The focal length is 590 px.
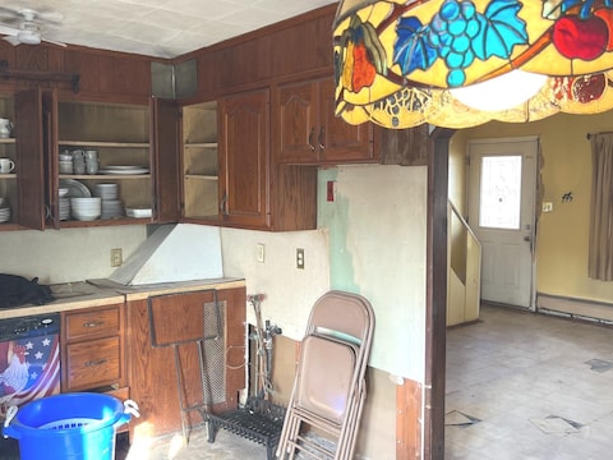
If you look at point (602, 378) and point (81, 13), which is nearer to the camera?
point (81, 13)

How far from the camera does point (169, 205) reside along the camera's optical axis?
13.1 feet

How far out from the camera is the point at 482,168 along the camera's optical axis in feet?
24.7

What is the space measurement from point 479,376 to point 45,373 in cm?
334

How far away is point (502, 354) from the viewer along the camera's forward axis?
5495 mm

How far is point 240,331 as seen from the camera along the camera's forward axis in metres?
3.96

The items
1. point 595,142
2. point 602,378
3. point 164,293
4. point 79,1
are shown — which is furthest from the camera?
point 595,142

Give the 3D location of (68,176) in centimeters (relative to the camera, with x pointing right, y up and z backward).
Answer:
(-147, 33, -360)

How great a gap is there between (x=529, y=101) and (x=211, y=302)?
9.33 ft

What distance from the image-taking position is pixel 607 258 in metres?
6.49

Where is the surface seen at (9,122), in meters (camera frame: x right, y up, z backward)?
(-1.79, 0.65, -3.52)

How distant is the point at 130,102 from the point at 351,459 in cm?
255

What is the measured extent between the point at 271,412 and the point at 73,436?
1.25 m

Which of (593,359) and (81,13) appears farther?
(593,359)

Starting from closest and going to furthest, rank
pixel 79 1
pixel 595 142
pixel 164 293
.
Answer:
pixel 79 1
pixel 164 293
pixel 595 142

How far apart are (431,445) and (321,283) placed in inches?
41.2

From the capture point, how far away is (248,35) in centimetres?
337

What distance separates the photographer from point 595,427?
392 centimetres

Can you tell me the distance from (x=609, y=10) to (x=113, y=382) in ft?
11.0

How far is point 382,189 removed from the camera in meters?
3.06

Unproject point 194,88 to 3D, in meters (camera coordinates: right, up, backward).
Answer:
(-0.74, 0.94, -3.91)

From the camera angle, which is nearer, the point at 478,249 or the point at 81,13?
the point at 81,13

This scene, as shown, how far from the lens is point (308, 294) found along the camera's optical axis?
11.5ft
